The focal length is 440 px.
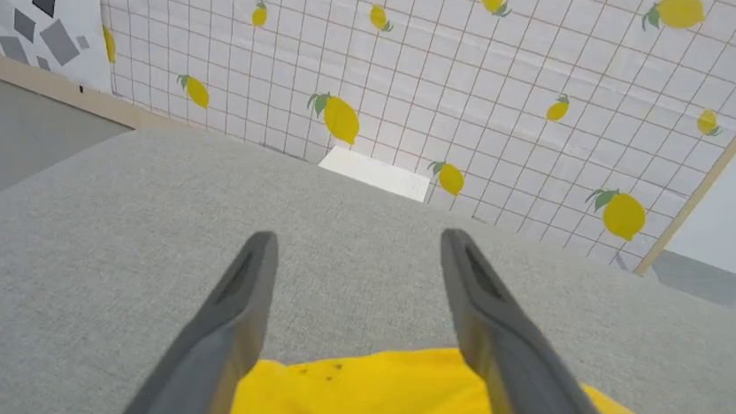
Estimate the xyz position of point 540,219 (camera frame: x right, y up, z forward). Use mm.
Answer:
(357, -26, 913)

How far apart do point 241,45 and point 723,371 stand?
0.892 meters

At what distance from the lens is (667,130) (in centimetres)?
77.2

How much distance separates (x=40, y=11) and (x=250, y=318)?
1230mm

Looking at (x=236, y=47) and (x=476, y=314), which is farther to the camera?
(x=236, y=47)

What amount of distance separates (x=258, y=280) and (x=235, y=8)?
889mm

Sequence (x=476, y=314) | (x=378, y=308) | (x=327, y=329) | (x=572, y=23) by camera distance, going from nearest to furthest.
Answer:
1. (x=476, y=314)
2. (x=327, y=329)
3. (x=378, y=308)
4. (x=572, y=23)

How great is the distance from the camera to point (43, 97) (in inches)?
42.75

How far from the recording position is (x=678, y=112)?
755 millimetres

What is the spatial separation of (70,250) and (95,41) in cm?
91.7

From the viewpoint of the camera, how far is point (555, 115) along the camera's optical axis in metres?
0.806

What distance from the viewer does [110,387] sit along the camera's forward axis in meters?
0.189

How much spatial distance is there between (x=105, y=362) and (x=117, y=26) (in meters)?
0.969

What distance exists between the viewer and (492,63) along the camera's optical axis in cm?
78.8

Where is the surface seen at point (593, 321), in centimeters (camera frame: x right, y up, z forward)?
(16.0, -8.2, 31.3)

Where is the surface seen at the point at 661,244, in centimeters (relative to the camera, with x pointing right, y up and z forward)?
(58.1, -7.4, 87.6)

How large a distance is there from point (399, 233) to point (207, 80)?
76.6 centimetres

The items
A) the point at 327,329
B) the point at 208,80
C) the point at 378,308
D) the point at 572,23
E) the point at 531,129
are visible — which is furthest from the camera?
the point at 208,80

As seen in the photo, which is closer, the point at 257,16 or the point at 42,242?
the point at 42,242

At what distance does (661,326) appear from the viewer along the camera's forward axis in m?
0.330

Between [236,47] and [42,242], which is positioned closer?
[42,242]

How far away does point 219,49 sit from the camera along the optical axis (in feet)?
2.941

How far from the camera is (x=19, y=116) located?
997 millimetres
